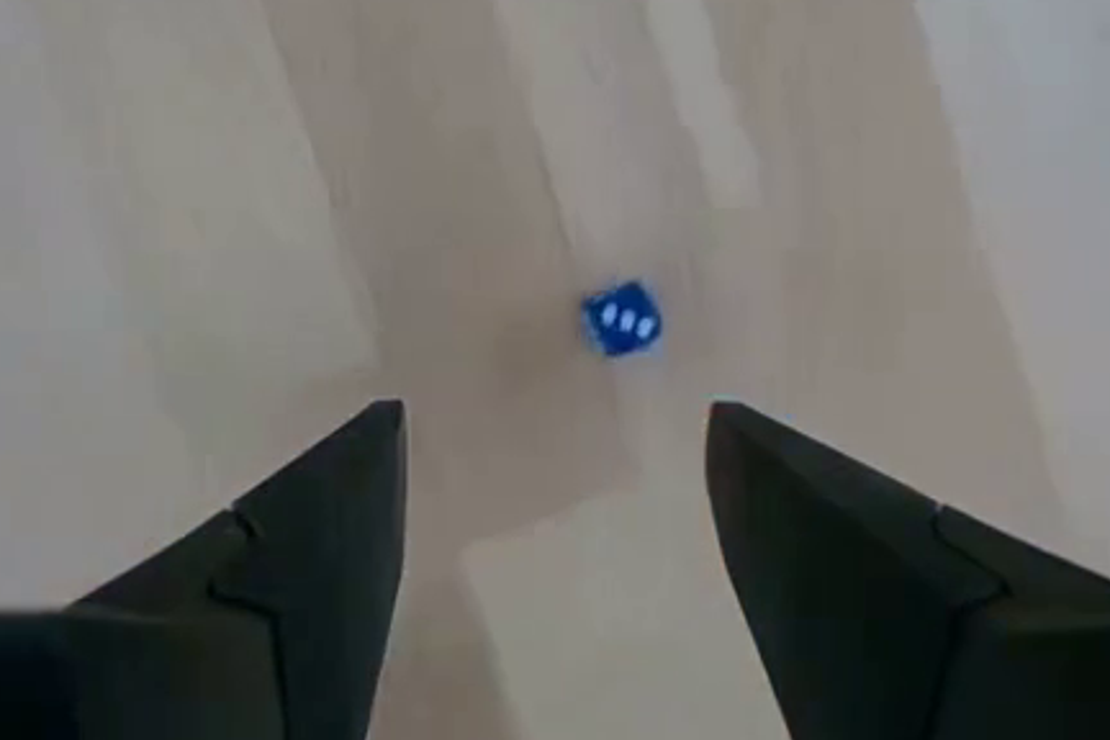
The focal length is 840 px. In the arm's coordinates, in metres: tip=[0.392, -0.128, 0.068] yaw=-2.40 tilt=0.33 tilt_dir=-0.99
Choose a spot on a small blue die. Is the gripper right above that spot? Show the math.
Small blue die: at (623, 312)
Where the gripper would land: (516, 368)
Error right in the picture ~ 0.023 m
Error up in the picture ~ 0.013 m
Picture right, in the arm's axes = (cos(yaw), sin(yaw)) = (cos(-2.40), sin(-2.40)) = (-0.737, -0.675)
Picture up, in the arm's axes = (-sin(yaw), cos(yaw)) = (0.675, -0.737)
Move = error right * picture right + error up * picture up = 0.023 * (-0.737, -0.675) + 0.013 * (0.675, -0.737) = (-0.008, -0.025) m
Goal = tip + move = (0.392, -0.128) + (-0.008, -0.025) = (0.384, -0.153) m
Length of the move = sqrt((-0.008)**2 + (-0.025)**2) = 0.026 m
Lined up (within 0.02 m)? 0.026 >= 0.02, so no
